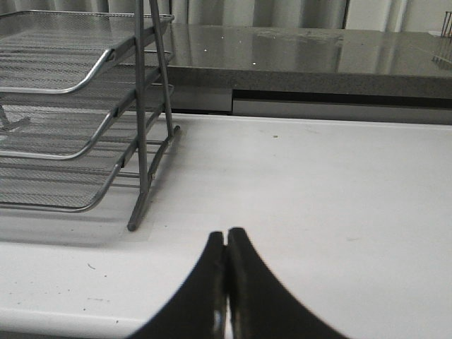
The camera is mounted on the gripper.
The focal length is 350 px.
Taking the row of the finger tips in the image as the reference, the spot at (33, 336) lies below it.
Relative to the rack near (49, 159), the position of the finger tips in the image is lower.
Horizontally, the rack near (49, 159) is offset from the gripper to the left.
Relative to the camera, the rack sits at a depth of 320 millimeters.
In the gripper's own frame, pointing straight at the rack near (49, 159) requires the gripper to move down.
